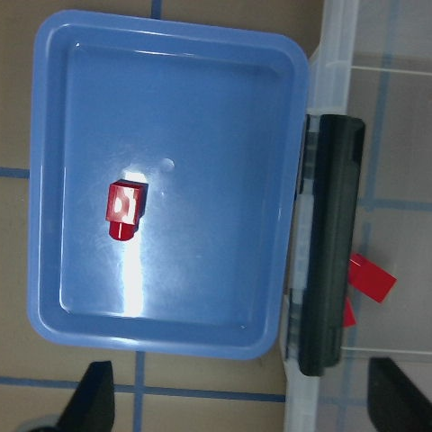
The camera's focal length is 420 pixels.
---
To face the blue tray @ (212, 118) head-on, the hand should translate 0.3 inches to the left and 5.1 inches up.
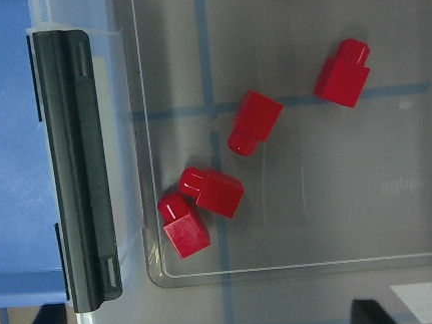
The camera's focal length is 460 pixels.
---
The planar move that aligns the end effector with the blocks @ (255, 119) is 2.5 inches to the right and 2.0 inches up.
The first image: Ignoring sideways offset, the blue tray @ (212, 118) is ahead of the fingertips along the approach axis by 10.7 inches.
